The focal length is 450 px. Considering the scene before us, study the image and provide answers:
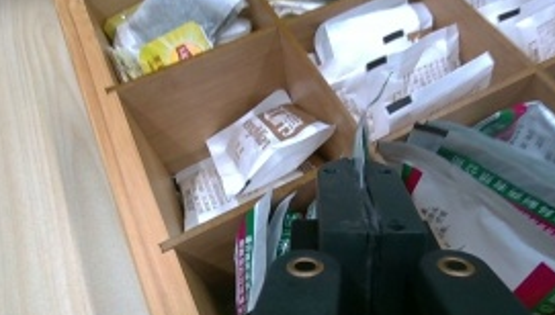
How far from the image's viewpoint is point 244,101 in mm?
204

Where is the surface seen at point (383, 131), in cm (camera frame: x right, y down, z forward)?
(3.7, -0.9, 15.2)

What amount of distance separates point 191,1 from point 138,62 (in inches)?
1.41

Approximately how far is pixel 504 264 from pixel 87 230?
189 millimetres

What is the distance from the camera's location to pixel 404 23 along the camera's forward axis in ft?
0.627

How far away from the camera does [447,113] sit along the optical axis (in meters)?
0.146

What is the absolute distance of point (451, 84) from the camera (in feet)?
0.502

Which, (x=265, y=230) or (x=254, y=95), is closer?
(x=265, y=230)

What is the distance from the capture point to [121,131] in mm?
159

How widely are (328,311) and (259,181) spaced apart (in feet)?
0.340

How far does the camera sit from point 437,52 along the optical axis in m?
0.181

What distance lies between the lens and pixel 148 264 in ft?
0.428

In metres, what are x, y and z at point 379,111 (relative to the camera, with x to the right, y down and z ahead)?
(0.035, -0.016, 0.151)

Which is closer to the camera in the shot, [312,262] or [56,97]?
[312,262]

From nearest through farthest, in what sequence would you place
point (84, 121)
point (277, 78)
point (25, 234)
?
1. point (277, 78)
2. point (25, 234)
3. point (84, 121)

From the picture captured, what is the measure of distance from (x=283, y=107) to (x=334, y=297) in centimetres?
14.0

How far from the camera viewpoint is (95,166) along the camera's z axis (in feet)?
0.810

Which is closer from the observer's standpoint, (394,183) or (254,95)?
(394,183)

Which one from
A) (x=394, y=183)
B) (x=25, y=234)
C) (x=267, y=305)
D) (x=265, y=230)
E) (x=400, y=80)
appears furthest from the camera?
(x=25, y=234)

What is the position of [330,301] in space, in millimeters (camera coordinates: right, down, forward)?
(8, 20, 62)

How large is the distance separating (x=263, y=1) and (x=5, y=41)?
0.213m

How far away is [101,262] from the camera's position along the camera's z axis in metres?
0.215

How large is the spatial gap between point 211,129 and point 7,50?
0.184m
